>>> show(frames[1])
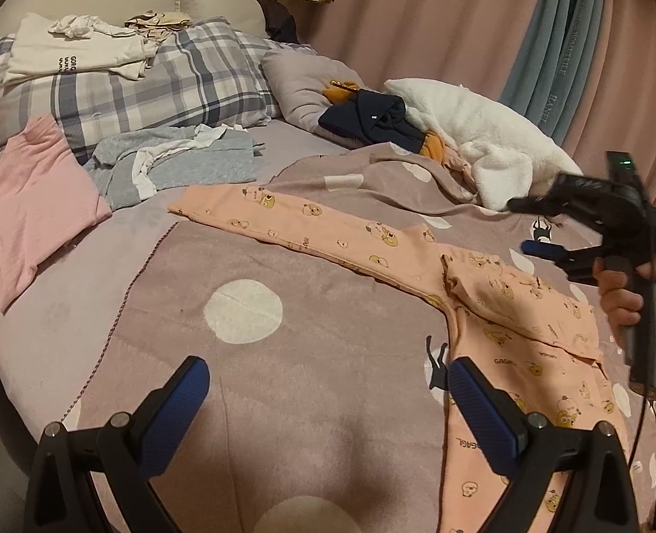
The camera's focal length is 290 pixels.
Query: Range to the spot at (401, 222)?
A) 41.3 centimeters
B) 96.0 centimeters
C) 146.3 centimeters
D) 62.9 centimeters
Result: A)
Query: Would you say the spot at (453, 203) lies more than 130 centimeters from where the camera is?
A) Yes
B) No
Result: B)
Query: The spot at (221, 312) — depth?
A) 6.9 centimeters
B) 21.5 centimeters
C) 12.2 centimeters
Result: B)
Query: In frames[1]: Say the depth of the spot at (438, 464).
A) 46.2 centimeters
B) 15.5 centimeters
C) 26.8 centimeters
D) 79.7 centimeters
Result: B)
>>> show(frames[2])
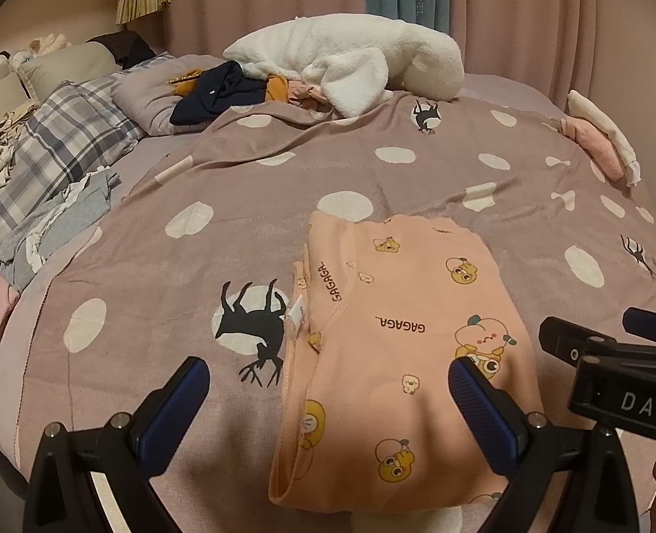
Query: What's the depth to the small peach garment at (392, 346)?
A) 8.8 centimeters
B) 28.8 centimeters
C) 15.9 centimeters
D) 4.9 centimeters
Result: C)
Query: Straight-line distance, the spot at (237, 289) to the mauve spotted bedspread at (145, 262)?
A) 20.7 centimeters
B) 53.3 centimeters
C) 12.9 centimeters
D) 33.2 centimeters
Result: C)
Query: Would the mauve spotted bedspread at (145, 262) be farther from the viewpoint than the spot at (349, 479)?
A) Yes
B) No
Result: A)
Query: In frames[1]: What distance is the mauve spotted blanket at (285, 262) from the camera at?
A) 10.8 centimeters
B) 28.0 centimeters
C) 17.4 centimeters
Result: B)
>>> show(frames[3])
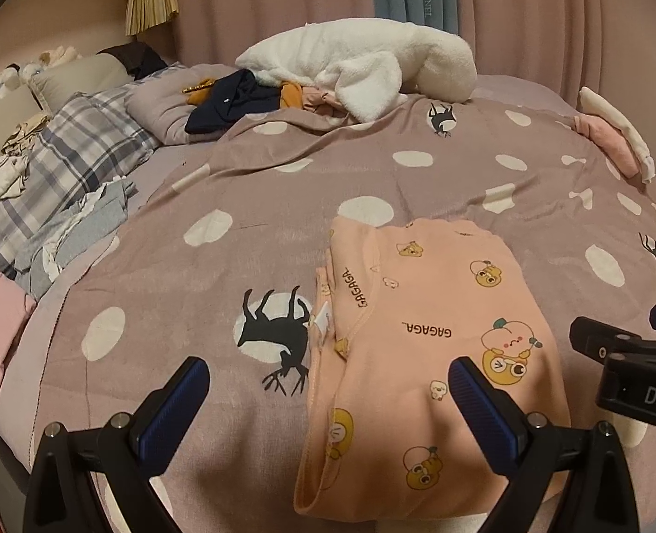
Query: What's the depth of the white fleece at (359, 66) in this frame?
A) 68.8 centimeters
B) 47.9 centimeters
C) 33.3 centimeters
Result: B)
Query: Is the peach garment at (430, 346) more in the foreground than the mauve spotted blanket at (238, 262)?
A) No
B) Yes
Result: B)
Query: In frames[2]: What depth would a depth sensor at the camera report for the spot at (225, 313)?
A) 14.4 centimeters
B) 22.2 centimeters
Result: B)
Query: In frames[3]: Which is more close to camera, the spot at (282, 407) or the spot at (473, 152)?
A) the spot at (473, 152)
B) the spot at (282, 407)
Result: B)
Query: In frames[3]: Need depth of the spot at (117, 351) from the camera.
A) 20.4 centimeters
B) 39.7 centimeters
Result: A)
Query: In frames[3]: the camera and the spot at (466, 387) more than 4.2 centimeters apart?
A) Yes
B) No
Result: A)
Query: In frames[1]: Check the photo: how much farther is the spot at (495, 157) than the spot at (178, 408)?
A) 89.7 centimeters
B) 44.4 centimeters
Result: B)
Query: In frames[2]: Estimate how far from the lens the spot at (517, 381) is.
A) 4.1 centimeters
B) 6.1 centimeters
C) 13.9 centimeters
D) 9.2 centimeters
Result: C)
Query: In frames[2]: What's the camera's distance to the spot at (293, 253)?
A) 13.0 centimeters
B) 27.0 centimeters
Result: B)
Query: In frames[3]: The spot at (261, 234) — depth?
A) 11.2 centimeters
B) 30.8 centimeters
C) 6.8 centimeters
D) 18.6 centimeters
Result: B)
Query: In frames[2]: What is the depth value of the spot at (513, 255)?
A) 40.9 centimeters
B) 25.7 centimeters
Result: B)
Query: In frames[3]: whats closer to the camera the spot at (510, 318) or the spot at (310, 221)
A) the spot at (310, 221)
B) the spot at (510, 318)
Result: B)
